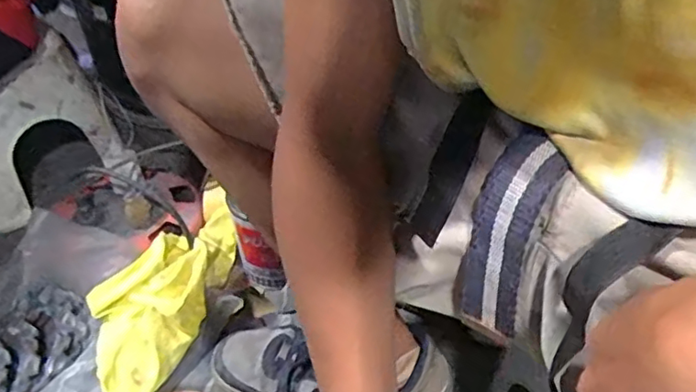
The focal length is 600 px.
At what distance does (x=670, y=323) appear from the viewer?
0.674 ft

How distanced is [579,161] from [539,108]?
3.5 cm

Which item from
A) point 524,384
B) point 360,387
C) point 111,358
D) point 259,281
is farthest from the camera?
point 259,281

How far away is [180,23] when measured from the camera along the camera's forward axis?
17.37 inches

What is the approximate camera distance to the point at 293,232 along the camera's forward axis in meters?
0.371

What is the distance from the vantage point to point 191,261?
0.713 meters

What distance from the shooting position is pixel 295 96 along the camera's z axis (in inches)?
14.58

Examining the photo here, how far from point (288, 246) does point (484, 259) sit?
0.122m

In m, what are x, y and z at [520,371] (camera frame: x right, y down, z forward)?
(0.163, 0.166, 0.553)

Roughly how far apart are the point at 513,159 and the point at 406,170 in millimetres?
96

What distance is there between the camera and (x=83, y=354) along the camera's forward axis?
26.02 inches

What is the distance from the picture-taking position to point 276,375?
647 mm

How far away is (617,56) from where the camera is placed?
276mm

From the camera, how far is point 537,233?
338mm

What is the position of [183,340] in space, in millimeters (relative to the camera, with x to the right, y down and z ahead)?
(-183, 162, 680)

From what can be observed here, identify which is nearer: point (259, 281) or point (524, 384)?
point (524, 384)

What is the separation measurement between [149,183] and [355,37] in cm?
58.6

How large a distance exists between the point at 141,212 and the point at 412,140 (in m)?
0.475

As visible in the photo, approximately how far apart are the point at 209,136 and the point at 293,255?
0.542 ft

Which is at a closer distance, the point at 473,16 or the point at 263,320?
the point at 473,16

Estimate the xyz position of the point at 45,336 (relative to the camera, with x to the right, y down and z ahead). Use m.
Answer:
(-0.344, 0.161, 0.701)

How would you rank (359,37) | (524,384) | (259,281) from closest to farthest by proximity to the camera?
(359,37) → (524,384) → (259,281)

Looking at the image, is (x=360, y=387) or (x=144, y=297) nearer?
(x=360, y=387)
